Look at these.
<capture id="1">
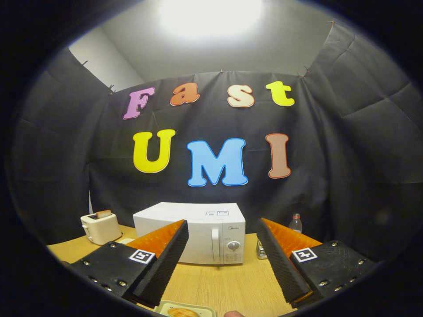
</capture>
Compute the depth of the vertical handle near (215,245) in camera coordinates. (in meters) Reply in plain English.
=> Roughly 0.380 m.
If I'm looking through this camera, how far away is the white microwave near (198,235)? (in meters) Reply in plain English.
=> About 0.397 m.
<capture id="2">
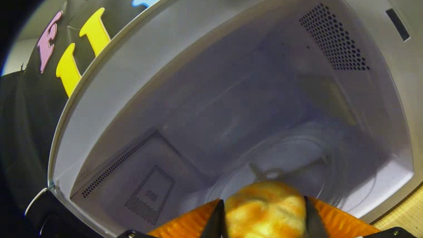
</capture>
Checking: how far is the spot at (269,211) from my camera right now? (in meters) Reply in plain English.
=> Roughly 0.094 m.
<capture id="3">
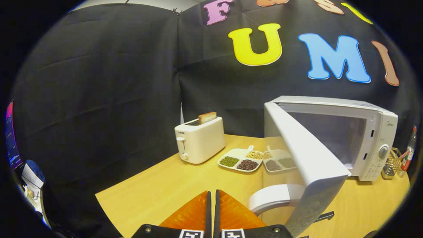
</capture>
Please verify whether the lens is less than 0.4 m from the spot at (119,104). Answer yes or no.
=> No
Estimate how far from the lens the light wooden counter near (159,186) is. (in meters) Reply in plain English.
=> Depth: 0.405 m.
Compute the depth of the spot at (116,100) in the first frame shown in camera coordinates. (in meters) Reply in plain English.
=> 0.999 m.
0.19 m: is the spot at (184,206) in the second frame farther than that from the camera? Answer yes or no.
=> Yes
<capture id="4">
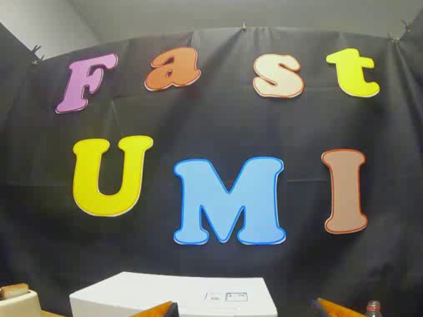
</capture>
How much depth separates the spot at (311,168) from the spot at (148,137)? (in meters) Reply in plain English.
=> I'd say 0.129 m.
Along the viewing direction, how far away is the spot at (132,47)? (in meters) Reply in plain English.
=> The depth is 1.104 m.
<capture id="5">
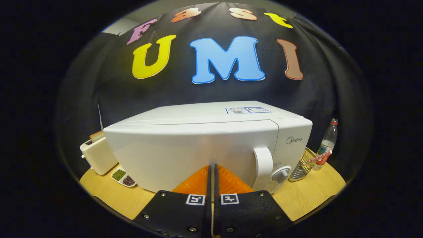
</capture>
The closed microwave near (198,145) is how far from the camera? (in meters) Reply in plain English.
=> 0.125 m.
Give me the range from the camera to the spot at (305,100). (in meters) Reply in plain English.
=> The depth is 0.412 m.
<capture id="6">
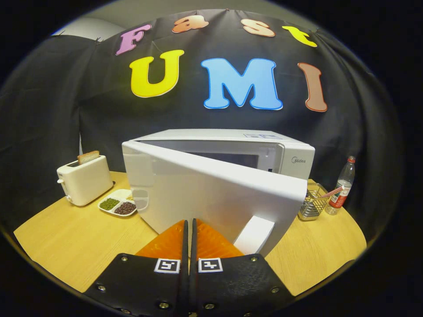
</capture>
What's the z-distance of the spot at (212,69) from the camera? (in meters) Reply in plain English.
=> It's about 0.537 m away.
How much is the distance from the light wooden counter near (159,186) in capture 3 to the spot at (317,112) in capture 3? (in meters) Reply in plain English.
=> It comes to 0.537 m.
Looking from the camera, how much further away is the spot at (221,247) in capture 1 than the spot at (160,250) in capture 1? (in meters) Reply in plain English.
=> 0.309 m more distance.
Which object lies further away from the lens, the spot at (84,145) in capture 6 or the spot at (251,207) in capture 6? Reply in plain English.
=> I think the spot at (84,145) in capture 6.
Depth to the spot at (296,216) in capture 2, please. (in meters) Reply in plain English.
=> Approximately 0.090 m.
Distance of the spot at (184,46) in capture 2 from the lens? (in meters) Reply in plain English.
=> About 0.083 m from the camera.
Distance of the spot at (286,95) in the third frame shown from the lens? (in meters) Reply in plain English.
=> Roughly 0.598 m from the viewpoint.
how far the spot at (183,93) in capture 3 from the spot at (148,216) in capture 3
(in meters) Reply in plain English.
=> Roughly 0.892 m.
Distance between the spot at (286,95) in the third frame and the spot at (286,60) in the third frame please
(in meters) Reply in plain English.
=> About 0.229 m.
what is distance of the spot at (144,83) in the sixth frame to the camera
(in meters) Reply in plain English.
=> Its depth is about 0.582 m.
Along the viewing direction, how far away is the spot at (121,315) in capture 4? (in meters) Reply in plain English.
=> Around 0.389 m.
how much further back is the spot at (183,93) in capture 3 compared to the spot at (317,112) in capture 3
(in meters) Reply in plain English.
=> 0.717 m, approximately.
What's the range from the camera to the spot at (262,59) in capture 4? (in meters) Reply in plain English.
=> It's roughly 0.965 m from the lens.
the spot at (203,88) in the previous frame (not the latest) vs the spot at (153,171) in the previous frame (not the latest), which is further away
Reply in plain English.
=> Looks like the spot at (203,88) in the previous frame (not the latest).
